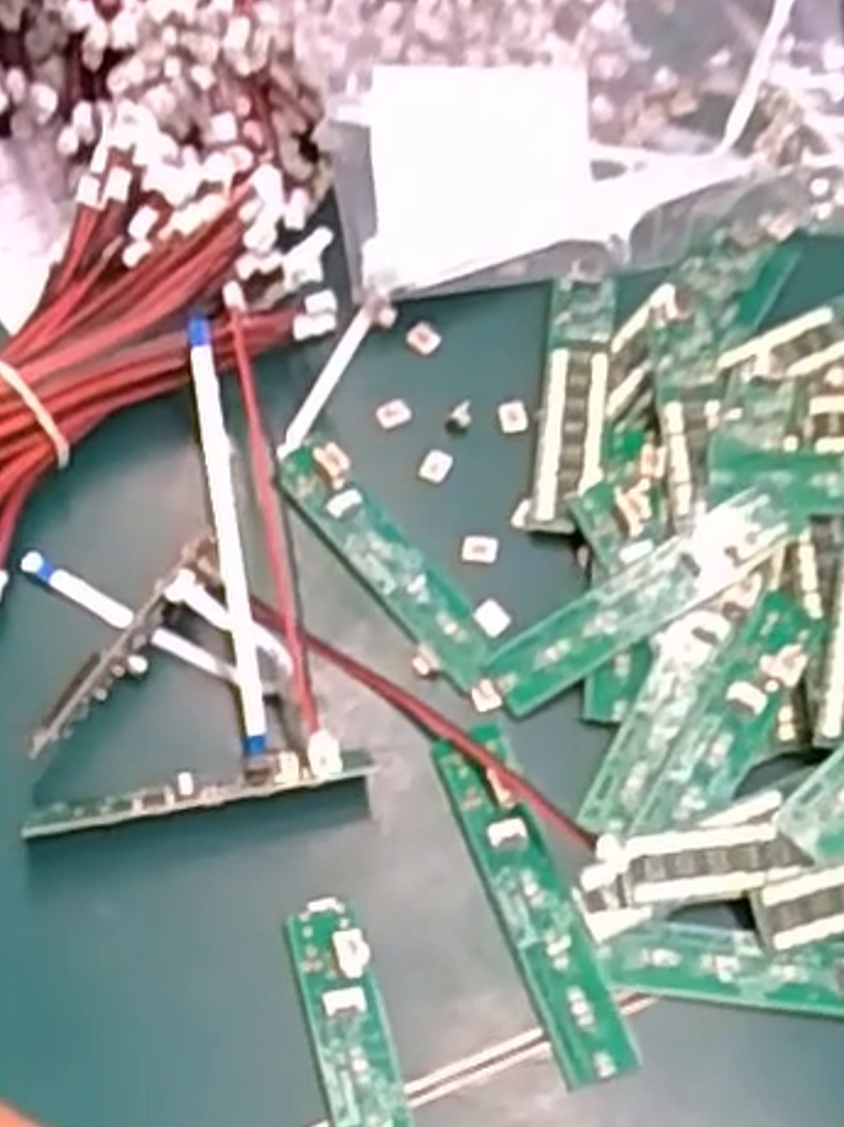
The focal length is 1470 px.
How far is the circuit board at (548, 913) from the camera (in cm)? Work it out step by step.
Edge pixels: (441, 742), (586, 1087)
Physical size ≈ 8.8 cm
Size in the image = √((586 - 441)² + (1087 - 742)²) = 374 px
Distance = focal length · physical size / size in the image = 1470 · 8.8 / 374 = 34.6 cm
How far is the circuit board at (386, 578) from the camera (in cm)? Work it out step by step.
Edge pixels: (295, 450), (481, 673)
Physical size ≈ 7.5 cm
Size in the image = √((481 - 295)² + (673 - 450)²) = 290 px
Distance = focal length · physical size / size in the image = 1470 · 7.5 / 290 = 38.0 cm
